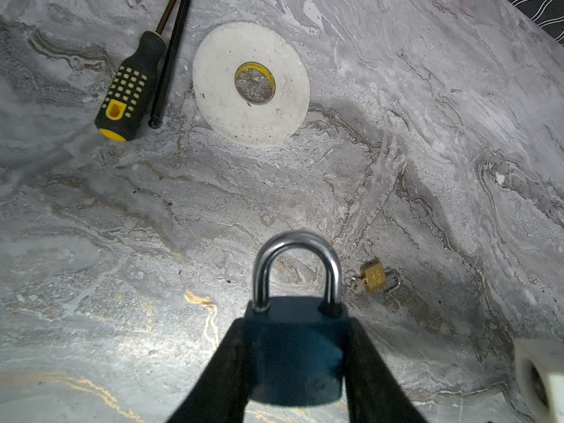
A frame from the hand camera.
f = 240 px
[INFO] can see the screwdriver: yes
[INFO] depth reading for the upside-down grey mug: no upside-down grey mug in view
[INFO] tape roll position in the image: (250,84)
